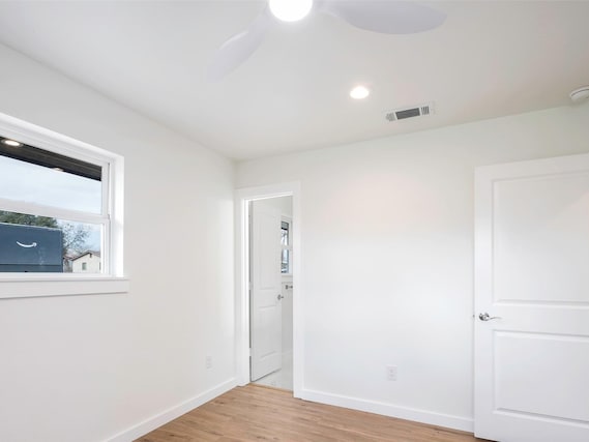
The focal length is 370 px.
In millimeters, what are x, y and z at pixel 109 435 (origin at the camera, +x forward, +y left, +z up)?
(2510, 1286, -1485)

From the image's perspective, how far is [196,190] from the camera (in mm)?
3527

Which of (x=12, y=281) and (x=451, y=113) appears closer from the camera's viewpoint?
(x=12, y=281)

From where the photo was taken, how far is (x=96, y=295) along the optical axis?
8.10 feet

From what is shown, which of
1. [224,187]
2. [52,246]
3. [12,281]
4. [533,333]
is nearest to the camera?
[12,281]

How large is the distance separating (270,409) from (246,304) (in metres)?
1.13

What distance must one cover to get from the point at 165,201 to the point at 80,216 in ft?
2.44

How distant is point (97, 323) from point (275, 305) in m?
2.61

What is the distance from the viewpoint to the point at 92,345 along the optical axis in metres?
2.42

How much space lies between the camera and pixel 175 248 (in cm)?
322

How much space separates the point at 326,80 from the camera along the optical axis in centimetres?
240

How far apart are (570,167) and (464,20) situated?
1.54m

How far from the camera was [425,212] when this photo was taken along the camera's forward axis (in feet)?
10.7

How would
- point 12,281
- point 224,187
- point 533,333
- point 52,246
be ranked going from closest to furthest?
point 12,281
point 52,246
point 533,333
point 224,187

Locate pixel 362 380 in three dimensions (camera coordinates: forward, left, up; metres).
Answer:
(3.40, -0.62, -1.46)

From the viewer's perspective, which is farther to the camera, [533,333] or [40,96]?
[533,333]

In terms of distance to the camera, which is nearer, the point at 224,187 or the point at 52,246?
the point at 52,246

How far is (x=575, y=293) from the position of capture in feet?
8.70

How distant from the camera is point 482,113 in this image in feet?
9.65

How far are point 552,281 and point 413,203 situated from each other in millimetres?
1156

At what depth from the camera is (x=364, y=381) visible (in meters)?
3.39

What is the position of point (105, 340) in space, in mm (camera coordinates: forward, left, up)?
(2511, 1315, -826)

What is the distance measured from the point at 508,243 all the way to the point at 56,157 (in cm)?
329
